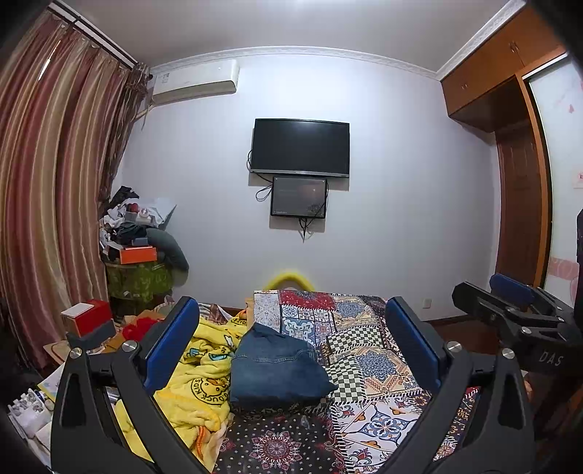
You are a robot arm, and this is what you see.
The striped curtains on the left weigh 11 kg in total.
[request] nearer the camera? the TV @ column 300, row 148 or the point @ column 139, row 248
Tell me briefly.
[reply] The point @ column 139, row 248, I think.
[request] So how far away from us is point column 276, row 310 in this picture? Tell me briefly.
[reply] Roughly 82 cm.
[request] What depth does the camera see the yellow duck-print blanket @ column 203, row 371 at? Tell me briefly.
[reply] Approximately 48 cm.
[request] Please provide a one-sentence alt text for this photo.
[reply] A robotic gripper is held open in front of a bed with a patchwork bedspread in a cluttered bedroom.
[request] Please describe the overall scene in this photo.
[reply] The photo shows a bedroom with a patterned patchwork bedspread, on which a dark blue garment and a yellow printed blanket are lying. Two dark screens are mounted on the white wall, with striped curtains and piled belongings on the left and brown wooden cabinets on the right. The open jaws of a black gripper with blue pads extend into the foreground.
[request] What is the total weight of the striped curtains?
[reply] The striped curtains weigh 11 kg in total.
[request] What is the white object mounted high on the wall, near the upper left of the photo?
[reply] It is a wall-mounted air conditioner.
